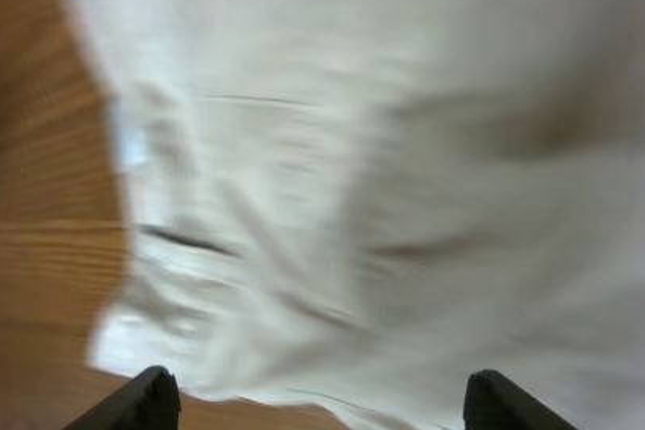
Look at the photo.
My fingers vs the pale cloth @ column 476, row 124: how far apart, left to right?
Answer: 65 mm right
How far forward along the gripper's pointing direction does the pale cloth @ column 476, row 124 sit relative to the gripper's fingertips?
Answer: about 139 mm
